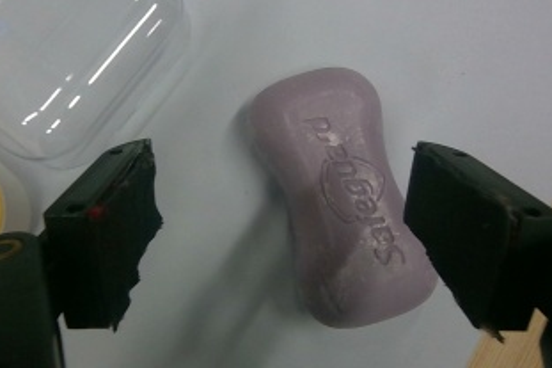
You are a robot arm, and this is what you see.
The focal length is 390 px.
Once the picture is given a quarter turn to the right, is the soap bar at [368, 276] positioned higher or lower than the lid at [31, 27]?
lower

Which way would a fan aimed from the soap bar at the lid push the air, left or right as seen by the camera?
left

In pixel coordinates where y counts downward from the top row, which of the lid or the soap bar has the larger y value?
the soap bar

